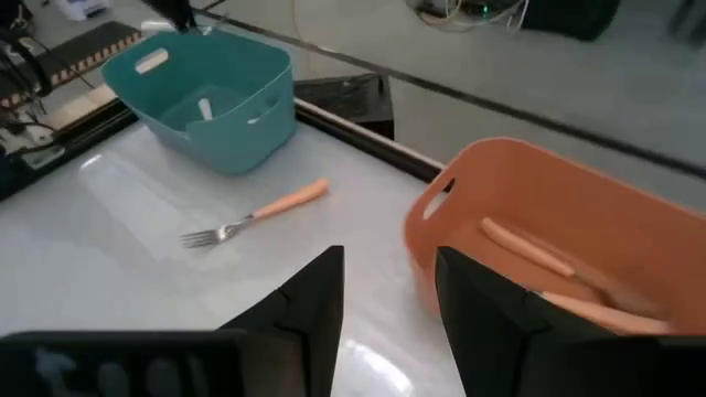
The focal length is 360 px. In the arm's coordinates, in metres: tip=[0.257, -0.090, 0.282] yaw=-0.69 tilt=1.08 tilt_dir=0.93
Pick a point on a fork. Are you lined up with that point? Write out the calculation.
Fork: pixel (210, 237)
Going straight down, the gripper lands: below the picture
Offset right in the picture ≈ -0.232 m
Offset up in the picture ≈ 0.220 m
Picture right, in the arm's axes = (cos(yaw), sin(yaw)) = (cos(-0.69), sin(-0.69)) = (0.771, -0.637)
Picture up, in the arm's axes = (-sin(yaw), cos(yaw)) = (0.637, 0.771)
Move = offset right × picture right + offset up × picture up = -0.232 × (0.771, -0.637) + 0.220 × (0.637, 0.771) = (-0.039, 0.317) m
New position = tip + move = (0.257, -0.090) + (-0.039, 0.317) = (0.218, 0.227) m
Distance to move = √((-0.039)² + 0.317²) = 0.319 m
Lined up (within 0.02 m)? 0.319 ≥ 0.02, so no
